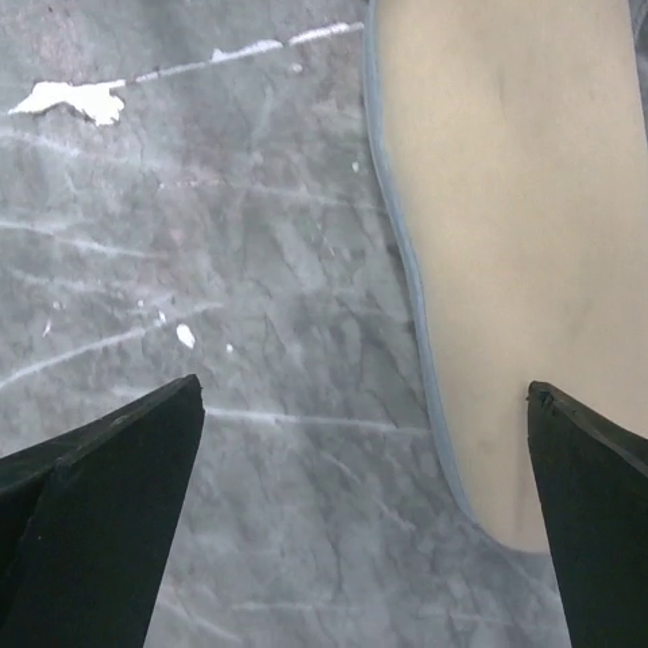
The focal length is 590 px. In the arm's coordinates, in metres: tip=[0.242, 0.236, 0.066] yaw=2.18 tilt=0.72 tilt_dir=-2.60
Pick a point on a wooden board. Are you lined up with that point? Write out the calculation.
Wooden board: pixel (513, 142)
Spot straight below the gripper: (358, 348)
Gap right in the picture ≈ 0.040 m
Gap up in the picture ≈ 0.063 m
Picture right, in the arm's axes = (cos(yaw), sin(yaw)) = (cos(2.18), sin(2.18)) = (-0.572, 0.820)
Picture up, in the arm's axes = (-sin(yaw), cos(yaw)) = (-0.820, -0.572)
Move = gap right × picture right + gap up × picture up = 0.040 × (-0.572, 0.820) + 0.063 × (-0.820, -0.572) = (-0.075, -0.003) m
Target = tip + move = (0.242, 0.236) + (-0.075, -0.003) = (0.167, 0.233) m
Length of the move = √((-0.075)² + (-0.003)²) = 0.075 m
Lined up (within 0.02 m)? 0.075 ≥ 0.02, so no
